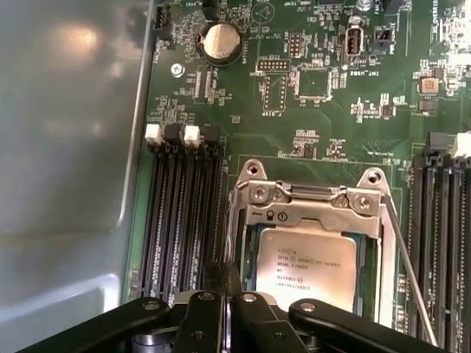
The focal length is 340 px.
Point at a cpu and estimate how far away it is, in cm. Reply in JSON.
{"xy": [302, 256], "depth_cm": 15.3}
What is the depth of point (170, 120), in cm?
18.7
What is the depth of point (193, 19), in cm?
19.1
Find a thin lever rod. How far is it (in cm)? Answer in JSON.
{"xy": [411, 278], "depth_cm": 14.6}
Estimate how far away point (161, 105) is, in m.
0.190
